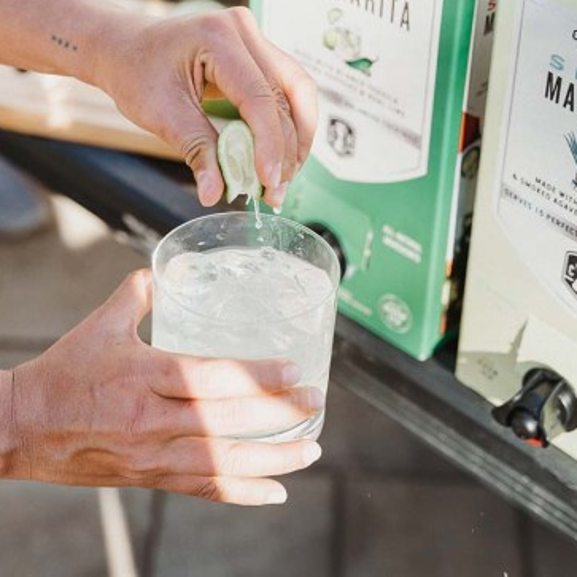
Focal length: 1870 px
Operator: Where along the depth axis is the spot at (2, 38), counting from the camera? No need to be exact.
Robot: 43in
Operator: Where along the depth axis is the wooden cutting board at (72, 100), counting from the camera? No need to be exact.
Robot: 48in
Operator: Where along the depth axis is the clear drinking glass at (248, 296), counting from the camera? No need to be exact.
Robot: 37in
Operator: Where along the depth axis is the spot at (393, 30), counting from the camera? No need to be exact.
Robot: 38in
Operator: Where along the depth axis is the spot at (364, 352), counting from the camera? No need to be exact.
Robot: 42in
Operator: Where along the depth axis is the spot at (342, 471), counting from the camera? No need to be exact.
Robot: 64in
